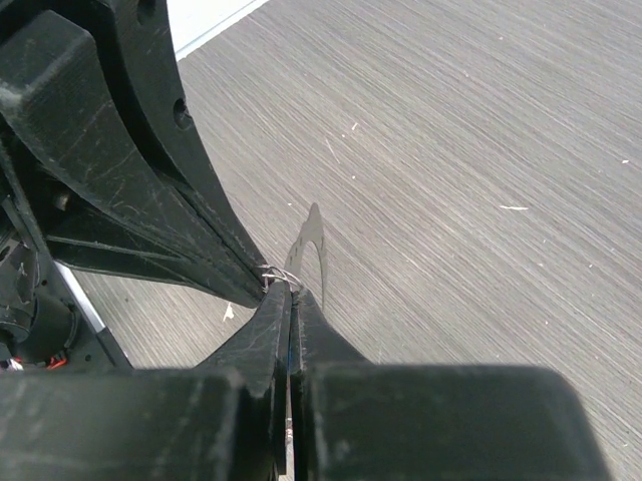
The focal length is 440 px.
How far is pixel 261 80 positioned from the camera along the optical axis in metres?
0.531

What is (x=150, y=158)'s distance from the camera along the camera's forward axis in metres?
0.124

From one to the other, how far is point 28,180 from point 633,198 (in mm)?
492

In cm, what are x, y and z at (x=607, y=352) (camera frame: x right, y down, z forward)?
(23.8, 9.3, 36.8)

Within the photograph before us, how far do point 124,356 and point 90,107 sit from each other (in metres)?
0.362

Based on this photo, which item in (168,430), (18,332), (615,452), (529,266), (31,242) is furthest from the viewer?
(529,266)

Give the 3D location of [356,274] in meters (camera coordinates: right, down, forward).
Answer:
(0.033, 0.032, 0.414)

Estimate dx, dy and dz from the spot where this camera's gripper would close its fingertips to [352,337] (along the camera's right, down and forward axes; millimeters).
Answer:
(38, 67, 241)

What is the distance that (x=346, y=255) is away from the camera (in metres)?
0.424

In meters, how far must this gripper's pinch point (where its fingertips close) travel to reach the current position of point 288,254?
0.279

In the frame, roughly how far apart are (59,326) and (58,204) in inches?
12.20

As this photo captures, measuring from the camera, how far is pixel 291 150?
48.2 centimetres

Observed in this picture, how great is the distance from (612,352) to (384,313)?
7.42 inches

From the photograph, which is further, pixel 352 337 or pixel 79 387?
pixel 352 337

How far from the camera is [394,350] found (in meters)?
0.381

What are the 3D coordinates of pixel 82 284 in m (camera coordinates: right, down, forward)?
(-0.245, 0.045, 0.432)

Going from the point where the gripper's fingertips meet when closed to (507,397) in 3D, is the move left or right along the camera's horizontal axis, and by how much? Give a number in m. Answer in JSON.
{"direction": "right", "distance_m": 0.025}

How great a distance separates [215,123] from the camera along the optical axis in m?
0.508

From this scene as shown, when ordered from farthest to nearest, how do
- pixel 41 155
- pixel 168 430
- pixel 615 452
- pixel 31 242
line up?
pixel 615 452
pixel 31 242
pixel 41 155
pixel 168 430

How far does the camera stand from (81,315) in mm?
410

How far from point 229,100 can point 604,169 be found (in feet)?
1.353

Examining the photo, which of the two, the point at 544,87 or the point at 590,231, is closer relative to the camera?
the point at 590,231

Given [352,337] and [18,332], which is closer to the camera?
[18,332]

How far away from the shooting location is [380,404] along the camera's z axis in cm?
3.3

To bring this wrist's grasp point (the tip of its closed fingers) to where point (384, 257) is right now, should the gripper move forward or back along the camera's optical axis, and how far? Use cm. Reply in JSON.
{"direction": "forward", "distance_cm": 27.1}

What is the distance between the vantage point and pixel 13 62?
74 millimetres

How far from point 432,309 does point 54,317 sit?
1.108 feet
